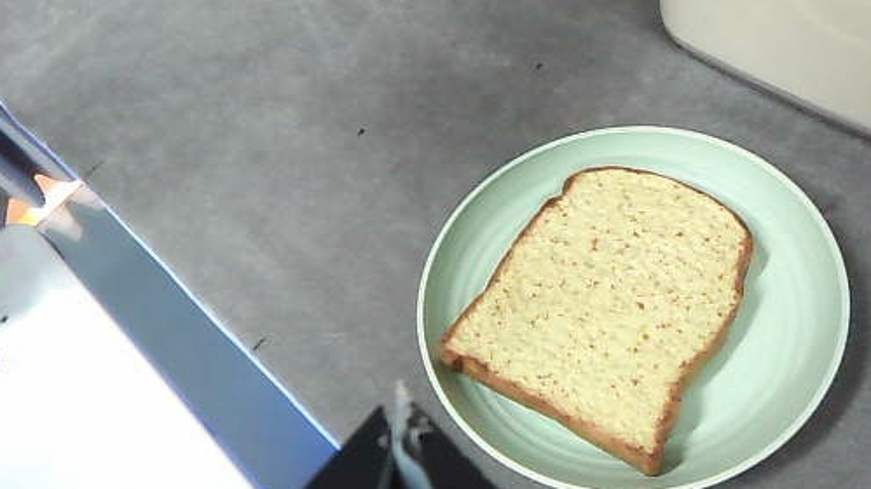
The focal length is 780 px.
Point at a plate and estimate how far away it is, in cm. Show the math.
Location: (772, 372)
Edges: (418, 312), (849, 312)
Apparent size = 849 − 418 = 431 px
Real size ≈ 19.6 cm
Depth = focal length × real size ÷ apparent size = 780 × 19.6 ÷ 431 = 35.5 cm
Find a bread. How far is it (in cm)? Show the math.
Location: (613, 297)
Edges: (512, 244), (712, 354)
Apparent size = √((712 − 512)² + (354 − 244)²) = 228 px
Real size ≈ 11.0 cm
Depth = focal length × real size ÷ apparent size = 780 × 11.0 ÷ 228 = 37.6 cm
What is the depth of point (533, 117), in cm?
47.8
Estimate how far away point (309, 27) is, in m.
0.583
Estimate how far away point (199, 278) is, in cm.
49.7
